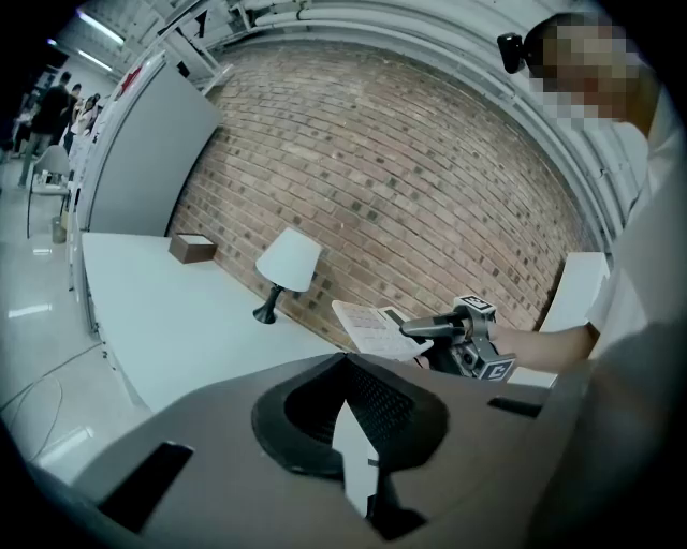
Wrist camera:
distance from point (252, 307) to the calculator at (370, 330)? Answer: I get 0.590 metres.
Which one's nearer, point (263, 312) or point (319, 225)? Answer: Closer: point (263, 312)
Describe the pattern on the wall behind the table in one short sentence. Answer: The wall has rows of brown bricks with some darker ones scattered among them.
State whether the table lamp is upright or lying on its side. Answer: Upright
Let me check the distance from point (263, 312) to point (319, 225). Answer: Looks like 0.425 metres.
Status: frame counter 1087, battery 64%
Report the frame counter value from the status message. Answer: 1087
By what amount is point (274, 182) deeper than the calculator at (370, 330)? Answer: I'd say 0.460 metres.
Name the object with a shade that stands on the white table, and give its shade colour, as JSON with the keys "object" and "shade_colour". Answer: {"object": "lamp", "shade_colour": "white"}
